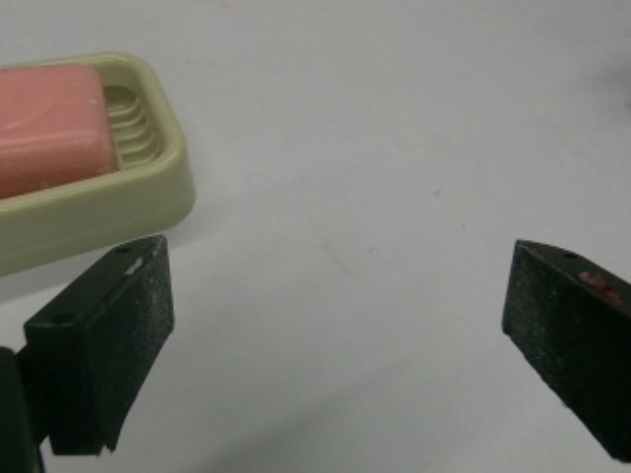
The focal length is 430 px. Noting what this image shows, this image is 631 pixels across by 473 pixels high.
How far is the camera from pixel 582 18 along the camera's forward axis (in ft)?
1.21

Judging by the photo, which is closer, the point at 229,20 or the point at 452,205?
the point at 452,205

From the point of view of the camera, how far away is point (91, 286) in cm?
7.1

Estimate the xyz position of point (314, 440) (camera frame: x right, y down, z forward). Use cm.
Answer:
(-0.1, 7.0, 14.6)

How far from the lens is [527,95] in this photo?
0.29 m

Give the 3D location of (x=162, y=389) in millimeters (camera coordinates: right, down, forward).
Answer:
(-53, 53, 146)

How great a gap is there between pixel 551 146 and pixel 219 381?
0.23 metres

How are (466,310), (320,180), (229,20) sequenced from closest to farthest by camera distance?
(466,310), (320,180), (229,20)

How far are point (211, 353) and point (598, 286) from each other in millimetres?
124

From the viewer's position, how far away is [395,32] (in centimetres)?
31.0

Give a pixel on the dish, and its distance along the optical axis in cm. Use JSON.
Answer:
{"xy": [75, 211], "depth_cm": 15.4}

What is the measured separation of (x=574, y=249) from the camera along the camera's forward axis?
0.22 meters

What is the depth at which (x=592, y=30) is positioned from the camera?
1.178ft

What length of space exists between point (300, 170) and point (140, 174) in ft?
0.27

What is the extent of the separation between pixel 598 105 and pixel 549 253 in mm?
270

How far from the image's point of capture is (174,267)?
0.570 ft

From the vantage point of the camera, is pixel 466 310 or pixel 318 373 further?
pixel 466 310

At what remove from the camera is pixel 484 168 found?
0.24 meters
